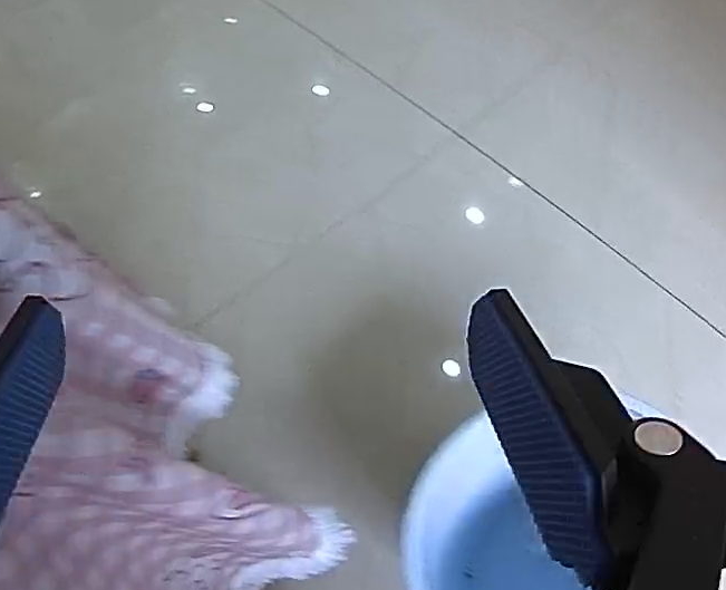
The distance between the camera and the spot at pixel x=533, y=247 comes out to 0.948 metres.
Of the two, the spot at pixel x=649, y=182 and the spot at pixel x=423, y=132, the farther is the spot at pixel x=423, y=132.
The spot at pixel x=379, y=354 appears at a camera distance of 0.921 metres.
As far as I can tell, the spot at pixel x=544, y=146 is 1.033 metres from the camera.
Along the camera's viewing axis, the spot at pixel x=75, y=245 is 0.369 metres out.
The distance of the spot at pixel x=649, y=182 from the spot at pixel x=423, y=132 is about 0.385 metres.
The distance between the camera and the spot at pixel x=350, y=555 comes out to 0.786 metres.
